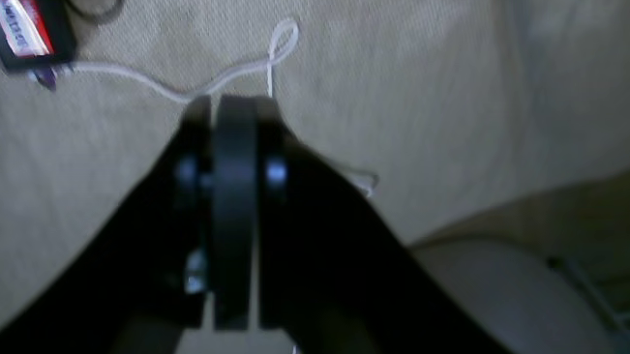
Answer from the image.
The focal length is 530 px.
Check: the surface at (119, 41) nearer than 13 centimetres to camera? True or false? False
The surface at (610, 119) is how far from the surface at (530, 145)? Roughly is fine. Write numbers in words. Six centimetres
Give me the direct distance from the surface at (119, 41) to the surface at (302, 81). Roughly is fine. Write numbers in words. Eleven centimetres
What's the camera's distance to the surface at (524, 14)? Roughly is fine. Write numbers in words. Thirty-four centimetres
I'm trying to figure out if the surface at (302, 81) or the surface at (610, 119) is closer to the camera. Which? The surface at (302, 81)
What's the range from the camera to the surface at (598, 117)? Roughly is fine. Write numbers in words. Forty-one centimetres
